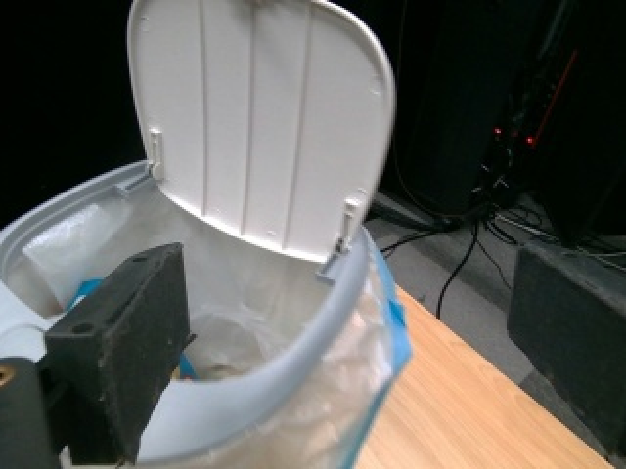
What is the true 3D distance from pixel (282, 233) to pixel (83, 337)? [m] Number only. 0.212
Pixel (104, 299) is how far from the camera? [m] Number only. 0.072
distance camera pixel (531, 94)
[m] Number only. 1.769
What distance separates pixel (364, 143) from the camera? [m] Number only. 0.217
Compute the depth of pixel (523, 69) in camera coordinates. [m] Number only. 1.691
